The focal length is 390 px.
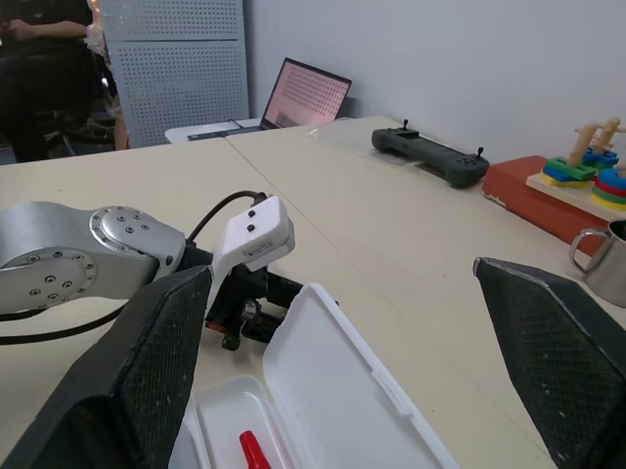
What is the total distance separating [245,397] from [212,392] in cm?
2.5

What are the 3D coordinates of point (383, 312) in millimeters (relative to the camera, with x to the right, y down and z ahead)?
(74, 76, 376)

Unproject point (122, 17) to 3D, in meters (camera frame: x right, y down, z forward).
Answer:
(-0.589, -0.694, 1.211)

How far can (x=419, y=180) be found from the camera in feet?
2.139

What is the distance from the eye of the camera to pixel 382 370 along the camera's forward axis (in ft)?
0.666

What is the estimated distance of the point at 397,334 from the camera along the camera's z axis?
352mm

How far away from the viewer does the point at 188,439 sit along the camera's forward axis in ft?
0.838

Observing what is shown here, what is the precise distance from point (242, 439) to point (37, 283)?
0.520 ft

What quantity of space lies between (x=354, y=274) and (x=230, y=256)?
0.634 feet

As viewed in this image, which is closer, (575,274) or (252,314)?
(252,314)

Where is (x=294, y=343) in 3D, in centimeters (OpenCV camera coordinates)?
(-0.9, 7.5, 26.7)

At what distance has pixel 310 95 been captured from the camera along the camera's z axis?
1.073 m

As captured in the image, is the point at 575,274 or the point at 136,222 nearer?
the point at 136,222

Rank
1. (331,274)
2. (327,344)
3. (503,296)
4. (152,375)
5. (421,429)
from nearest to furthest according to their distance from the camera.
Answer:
(152,375) < (503,296) < (421,429) < (327,344) < (331,274)

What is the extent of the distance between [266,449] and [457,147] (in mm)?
695

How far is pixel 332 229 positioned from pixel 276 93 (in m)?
0.849

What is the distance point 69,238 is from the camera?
22.7cm

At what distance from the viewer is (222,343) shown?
30.3 centimetres

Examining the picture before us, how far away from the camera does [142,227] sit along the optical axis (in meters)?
0.271

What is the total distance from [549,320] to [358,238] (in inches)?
16.29

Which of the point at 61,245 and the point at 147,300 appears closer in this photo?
the point at 147,300

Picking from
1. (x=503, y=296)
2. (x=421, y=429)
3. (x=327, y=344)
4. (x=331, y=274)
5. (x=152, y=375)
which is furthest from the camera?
(x=331, y=274)

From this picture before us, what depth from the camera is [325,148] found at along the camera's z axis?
2.456ft
